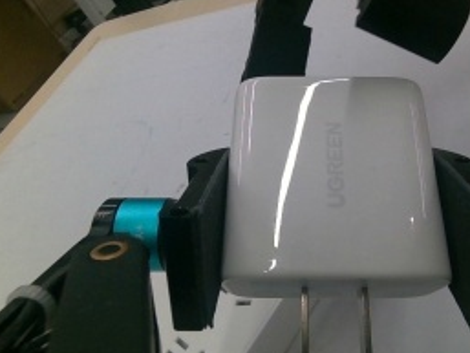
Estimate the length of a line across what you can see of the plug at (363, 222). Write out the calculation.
Real size ≈ 4.3 cm
Edges: (225, 222), (441, 222)
Size in pixels = 441 - 225 = 216 px
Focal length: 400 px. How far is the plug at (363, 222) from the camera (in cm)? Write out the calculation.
Distance from the camera = focal length · real size / size in pixels = 400 · 4.3 / 216 = 8.0 cm
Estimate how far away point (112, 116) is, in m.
0.396
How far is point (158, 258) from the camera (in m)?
0.069
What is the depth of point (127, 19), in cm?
59.8
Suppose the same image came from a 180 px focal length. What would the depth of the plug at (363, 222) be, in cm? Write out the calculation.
Distance from the camera = focal length · real size / size in pixels = 180 · 4.3 / 216 = 3.6 cm
